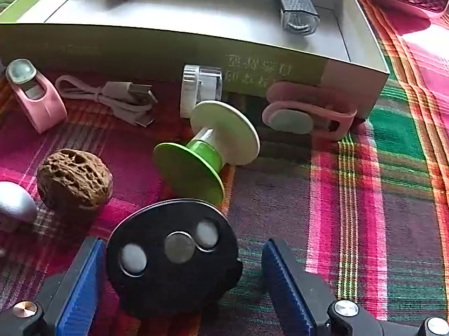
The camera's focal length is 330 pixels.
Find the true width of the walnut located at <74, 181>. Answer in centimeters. 3.0 centimeters.
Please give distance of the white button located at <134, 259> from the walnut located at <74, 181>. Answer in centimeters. 3.6 centimeters.
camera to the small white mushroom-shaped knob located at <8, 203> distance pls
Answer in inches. 4.5 inches.
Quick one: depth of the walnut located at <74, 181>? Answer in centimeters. 11.6 centimeters.
